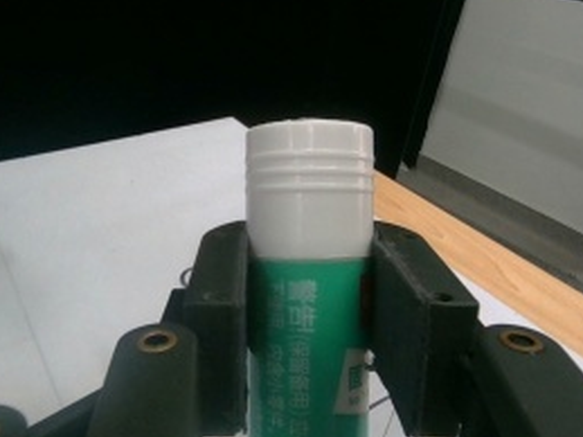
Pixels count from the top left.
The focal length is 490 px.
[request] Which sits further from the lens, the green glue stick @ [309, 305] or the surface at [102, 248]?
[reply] surface at [102, 248]
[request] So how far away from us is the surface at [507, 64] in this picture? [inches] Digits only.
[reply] 63
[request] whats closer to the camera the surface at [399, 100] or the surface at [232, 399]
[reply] surface at [232, 399]
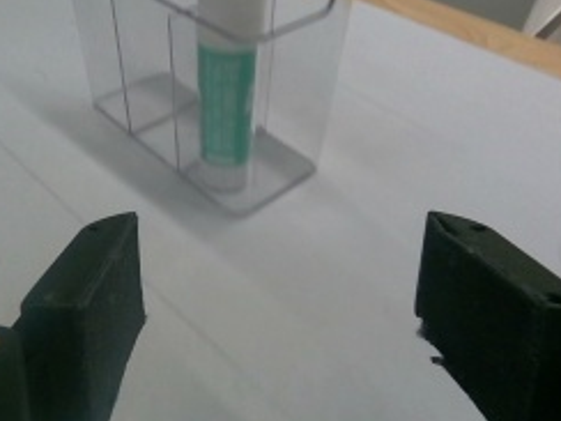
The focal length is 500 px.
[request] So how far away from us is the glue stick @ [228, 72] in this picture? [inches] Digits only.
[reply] 7
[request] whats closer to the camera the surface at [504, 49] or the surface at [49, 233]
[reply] surface at [49, 233]
